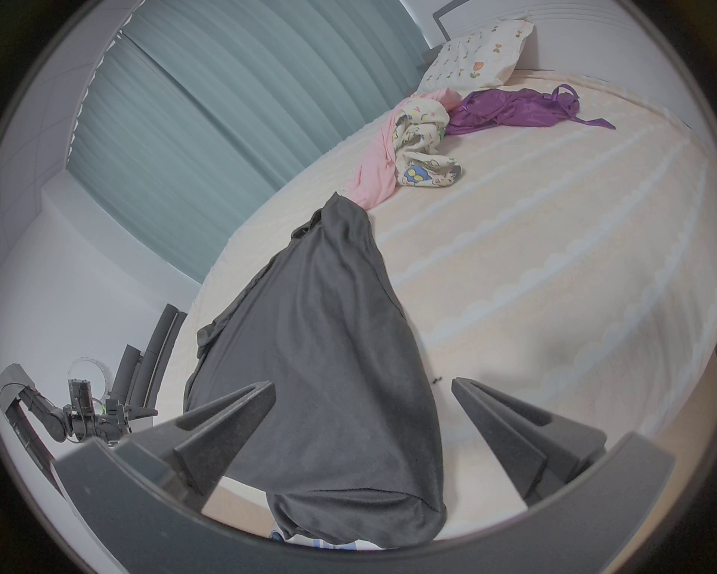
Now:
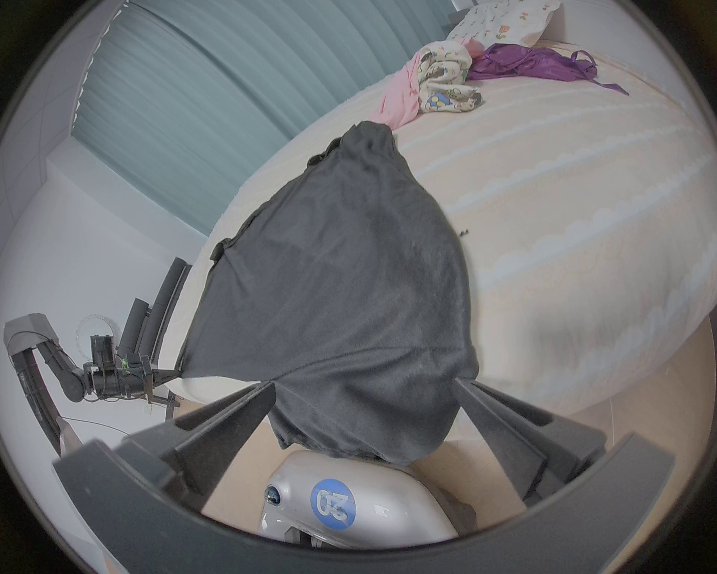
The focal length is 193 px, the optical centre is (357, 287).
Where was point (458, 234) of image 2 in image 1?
[431, 382]
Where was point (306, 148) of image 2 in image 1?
[289, 210]
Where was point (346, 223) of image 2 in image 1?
[325, 339]
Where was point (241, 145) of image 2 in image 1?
[230, 194]
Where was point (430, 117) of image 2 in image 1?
[407, 193]
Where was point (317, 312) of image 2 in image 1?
[304, 436]
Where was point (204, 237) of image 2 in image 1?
[196, 284]
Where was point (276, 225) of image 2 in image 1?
[261, 312]
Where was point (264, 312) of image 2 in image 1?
hidden
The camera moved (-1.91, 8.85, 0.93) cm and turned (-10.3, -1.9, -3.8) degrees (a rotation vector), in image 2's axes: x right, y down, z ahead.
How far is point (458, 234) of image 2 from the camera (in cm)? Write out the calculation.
In image 1: (431, 382)
Lens distortion: too large to triangulate
Estimated depth ≈ 13.6 cm
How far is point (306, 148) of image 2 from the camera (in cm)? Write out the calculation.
In image 1: (289, 210)
Lens distortion: too large to triangulate
Estimated depth ≈ 58.7 cm
